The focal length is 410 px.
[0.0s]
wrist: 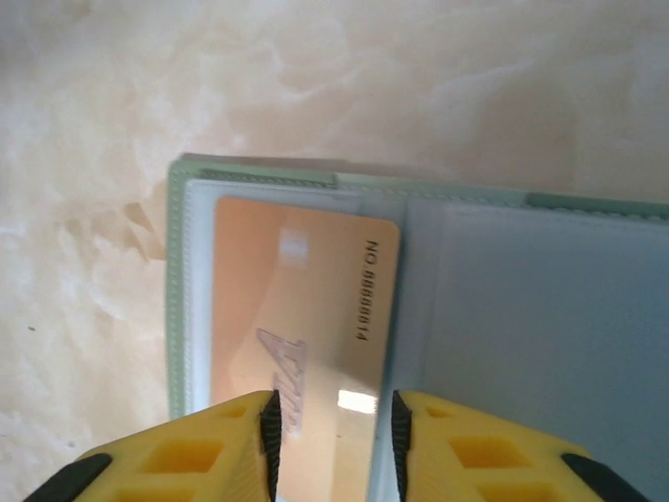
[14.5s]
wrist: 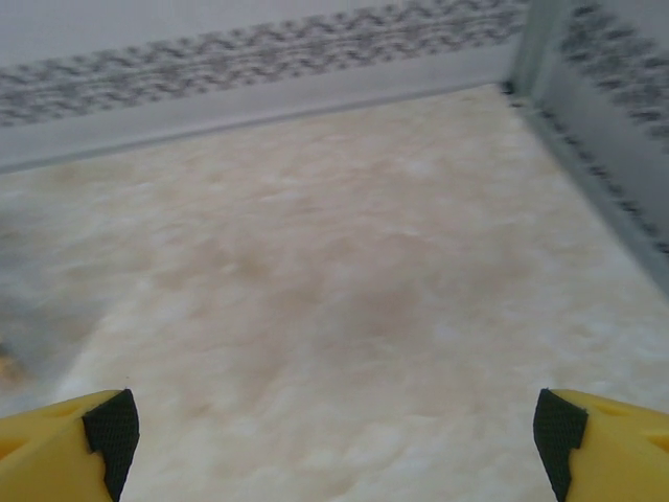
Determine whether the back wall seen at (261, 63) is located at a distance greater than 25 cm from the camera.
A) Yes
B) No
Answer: A)
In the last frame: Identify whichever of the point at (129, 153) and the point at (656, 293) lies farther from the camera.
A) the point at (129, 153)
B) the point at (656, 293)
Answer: A)
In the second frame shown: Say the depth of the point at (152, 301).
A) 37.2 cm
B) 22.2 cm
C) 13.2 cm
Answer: A)
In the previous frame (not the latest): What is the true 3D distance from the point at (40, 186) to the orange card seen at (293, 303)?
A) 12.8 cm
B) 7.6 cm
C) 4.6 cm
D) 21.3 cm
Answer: A)
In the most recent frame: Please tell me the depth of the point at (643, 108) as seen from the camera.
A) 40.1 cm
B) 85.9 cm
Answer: A)
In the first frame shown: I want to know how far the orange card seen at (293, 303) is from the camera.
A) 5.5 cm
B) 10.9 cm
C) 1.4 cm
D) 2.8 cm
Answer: B)
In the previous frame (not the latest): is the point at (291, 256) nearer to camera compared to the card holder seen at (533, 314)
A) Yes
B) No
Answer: B)
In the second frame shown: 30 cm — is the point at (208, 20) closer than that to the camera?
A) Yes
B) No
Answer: B)
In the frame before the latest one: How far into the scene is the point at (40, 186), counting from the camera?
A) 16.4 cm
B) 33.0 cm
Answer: A)
